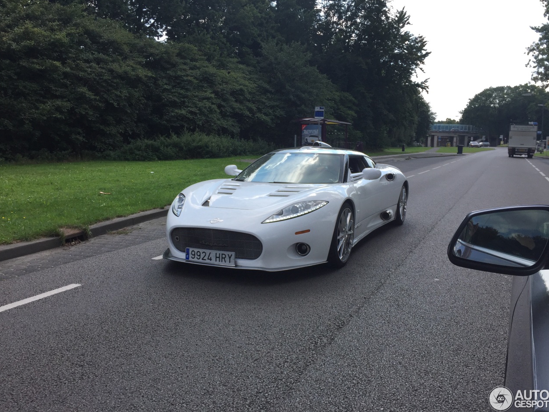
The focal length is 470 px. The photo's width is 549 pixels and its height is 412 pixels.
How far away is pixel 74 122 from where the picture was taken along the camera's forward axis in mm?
23723

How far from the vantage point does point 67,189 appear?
11.5m

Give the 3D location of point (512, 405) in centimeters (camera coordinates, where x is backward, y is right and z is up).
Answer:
(-142, 71, -60)

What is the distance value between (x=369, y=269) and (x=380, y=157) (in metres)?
32.2

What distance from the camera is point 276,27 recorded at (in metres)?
47.0

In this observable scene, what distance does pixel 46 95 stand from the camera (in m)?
21.6

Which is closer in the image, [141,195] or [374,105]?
[141,195]

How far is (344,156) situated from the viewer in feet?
21.7

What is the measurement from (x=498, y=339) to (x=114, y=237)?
5.78m

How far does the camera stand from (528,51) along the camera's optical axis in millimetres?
48672

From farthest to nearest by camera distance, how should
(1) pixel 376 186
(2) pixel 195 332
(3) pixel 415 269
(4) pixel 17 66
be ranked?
(4) pixel 17 66
(1) pixel 376 186
(3) pixel 415 269
(2) pixel 195 332

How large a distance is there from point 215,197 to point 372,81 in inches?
1815

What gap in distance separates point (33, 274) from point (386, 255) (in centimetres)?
429

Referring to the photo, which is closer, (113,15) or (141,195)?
(141,195)

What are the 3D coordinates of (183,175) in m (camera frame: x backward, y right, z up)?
(-15.53, -2.98, 1.01)

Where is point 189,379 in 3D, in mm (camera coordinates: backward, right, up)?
(-2926, -527, -1068)

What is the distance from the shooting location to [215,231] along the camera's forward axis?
490 centimetres

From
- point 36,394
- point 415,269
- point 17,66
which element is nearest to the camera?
point 36,394

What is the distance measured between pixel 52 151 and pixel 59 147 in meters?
0.36

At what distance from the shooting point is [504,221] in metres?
1.81

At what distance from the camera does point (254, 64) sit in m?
39.4

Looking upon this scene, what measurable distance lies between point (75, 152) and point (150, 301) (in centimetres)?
2133
